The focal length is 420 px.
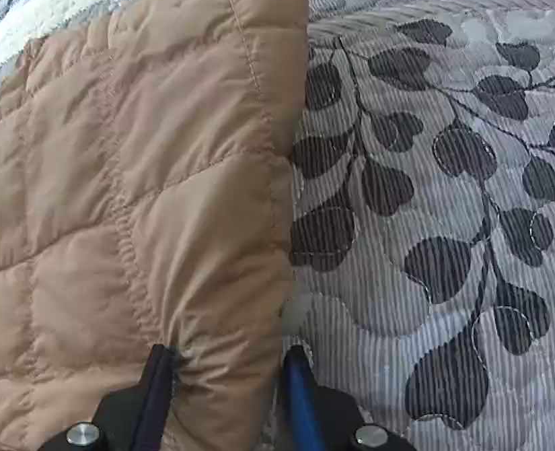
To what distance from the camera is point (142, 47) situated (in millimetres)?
155

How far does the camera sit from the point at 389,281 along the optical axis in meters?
0.12

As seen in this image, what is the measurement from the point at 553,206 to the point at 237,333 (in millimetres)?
106

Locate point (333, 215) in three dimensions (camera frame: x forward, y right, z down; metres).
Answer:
(0.138, 0.019, -0.003)

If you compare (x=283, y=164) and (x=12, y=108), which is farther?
(x=12, y=108)

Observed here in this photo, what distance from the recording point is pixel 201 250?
0.354ft

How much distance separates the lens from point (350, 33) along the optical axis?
6.94 inches

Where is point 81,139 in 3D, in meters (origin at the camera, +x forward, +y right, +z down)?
(0.146, -0.075, -0.035)

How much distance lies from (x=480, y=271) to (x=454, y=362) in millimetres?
28

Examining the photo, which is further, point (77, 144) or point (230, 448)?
point (77, 144)

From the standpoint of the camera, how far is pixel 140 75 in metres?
0.15

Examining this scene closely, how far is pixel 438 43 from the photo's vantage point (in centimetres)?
15.8

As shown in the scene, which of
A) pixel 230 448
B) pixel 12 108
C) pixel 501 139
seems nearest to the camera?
pixel 230 448

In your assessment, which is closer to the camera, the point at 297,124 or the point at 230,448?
the point at 230,448

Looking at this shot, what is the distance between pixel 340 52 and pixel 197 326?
0.13 metres

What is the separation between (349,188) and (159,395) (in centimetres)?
9.0

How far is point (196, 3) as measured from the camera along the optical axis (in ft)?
0.51

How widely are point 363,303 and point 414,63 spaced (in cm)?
10.2

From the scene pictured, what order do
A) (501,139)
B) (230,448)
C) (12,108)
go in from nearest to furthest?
(230,448)
(501,139)
(12,108)

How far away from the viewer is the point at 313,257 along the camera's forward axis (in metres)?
0.13

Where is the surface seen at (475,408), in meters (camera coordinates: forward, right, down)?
(0.095, 0.055, 0.048)

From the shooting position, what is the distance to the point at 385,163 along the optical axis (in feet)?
0.46

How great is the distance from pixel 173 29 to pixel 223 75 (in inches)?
1.78
